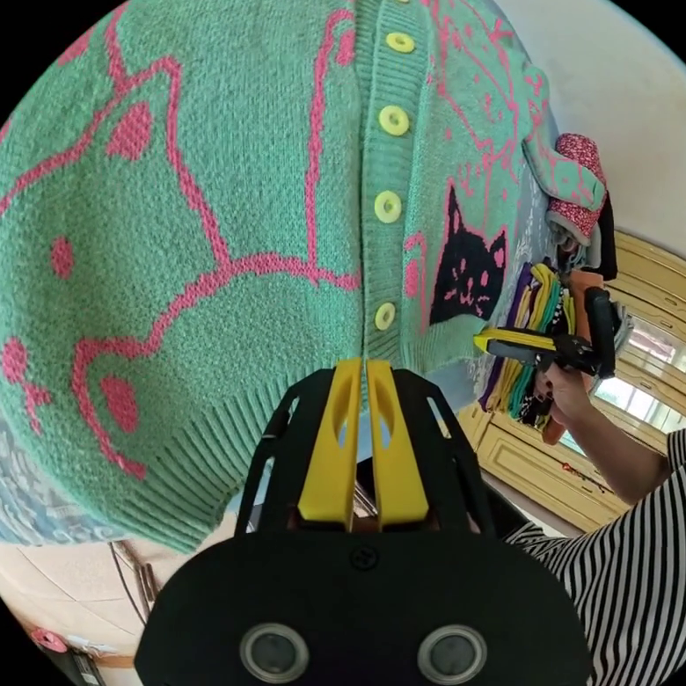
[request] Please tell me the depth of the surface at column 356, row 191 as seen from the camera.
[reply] 140 mm
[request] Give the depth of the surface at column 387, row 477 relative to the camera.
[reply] 66 mm
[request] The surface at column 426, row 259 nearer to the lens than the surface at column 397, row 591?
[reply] no
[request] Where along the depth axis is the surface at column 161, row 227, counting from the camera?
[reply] 89 mm
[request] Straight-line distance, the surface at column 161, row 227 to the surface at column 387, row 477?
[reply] 136 mm
